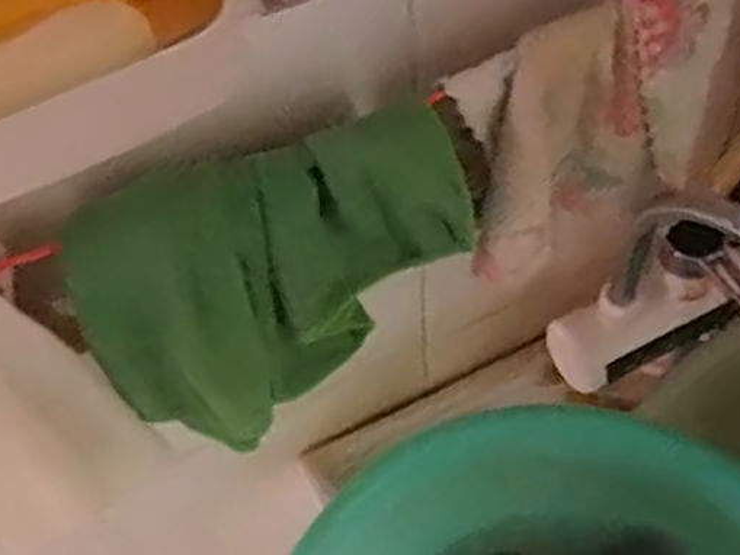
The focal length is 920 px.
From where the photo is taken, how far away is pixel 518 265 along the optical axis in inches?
18.52

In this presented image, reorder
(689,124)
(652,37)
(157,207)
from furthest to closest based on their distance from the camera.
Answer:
(689,124) > (652,37) > (157,207)

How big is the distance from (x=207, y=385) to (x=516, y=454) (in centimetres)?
27.3

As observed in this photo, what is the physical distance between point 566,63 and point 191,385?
0.232 meters

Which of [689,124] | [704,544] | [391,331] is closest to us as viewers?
[689,124]

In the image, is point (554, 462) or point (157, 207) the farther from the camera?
point (554, 462)

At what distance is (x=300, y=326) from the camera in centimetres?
43.0

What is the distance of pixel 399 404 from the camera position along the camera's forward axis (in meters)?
0.705

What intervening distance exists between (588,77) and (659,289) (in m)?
0.234

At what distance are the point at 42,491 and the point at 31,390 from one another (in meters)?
0.046

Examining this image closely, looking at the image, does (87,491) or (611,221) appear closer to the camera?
(87,491)

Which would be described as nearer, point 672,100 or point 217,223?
point 217,223

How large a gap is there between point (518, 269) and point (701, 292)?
224mm

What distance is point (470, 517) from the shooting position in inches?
24.52

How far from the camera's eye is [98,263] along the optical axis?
394 millimetres

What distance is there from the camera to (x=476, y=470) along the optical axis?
62.5cm

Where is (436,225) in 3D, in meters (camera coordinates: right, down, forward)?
(0.032, -0.025, 0.441)

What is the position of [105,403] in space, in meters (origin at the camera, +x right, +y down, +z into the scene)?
(-0.119, 0.057, 0.420)

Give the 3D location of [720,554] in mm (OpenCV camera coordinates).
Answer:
(222, 176, 572)

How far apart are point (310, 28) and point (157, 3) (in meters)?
0.108

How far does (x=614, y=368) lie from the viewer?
652 millimetres

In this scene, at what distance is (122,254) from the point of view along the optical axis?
0.392 meters

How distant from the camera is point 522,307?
0.657 meters
